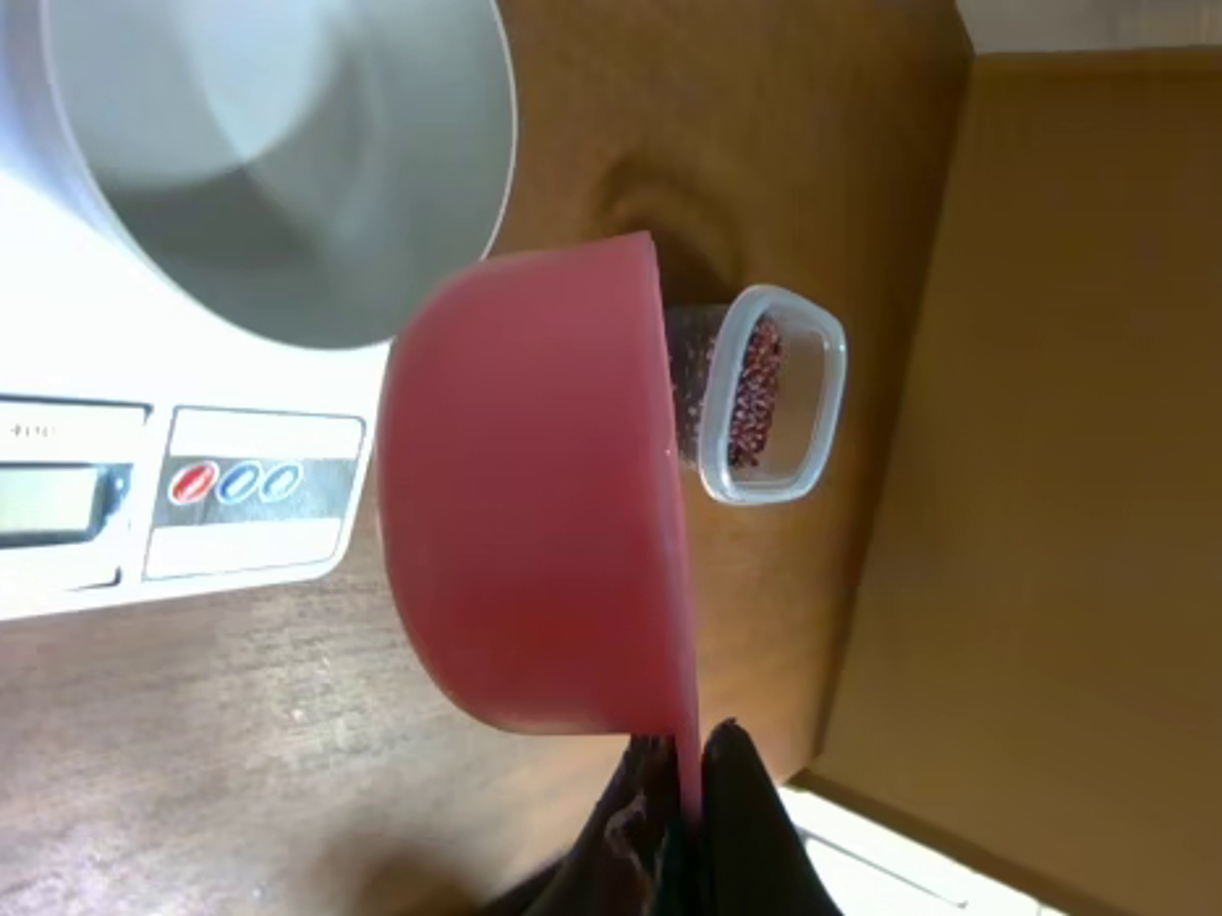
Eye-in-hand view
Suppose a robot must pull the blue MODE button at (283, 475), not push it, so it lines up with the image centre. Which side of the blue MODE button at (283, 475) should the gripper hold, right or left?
Right

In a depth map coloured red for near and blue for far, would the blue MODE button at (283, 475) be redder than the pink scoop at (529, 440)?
No

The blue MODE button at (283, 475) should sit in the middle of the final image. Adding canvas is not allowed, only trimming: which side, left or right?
Right

